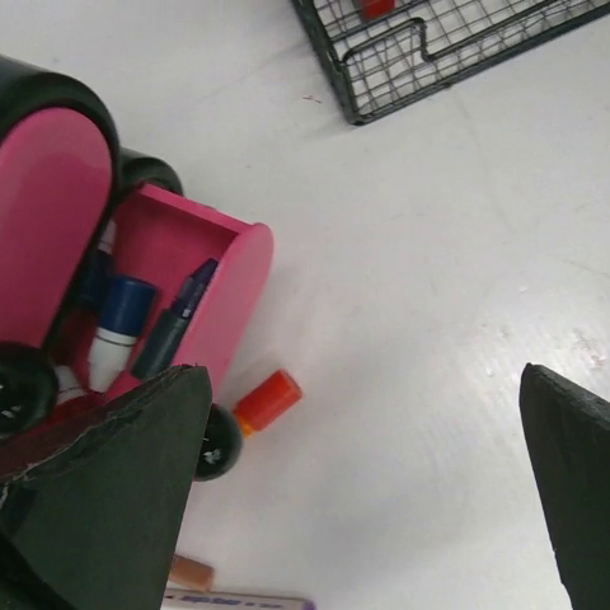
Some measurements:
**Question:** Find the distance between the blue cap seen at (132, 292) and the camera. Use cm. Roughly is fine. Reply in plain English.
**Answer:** I'd estimate 23 cm.

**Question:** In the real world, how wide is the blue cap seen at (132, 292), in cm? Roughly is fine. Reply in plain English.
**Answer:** roughly 2 cm

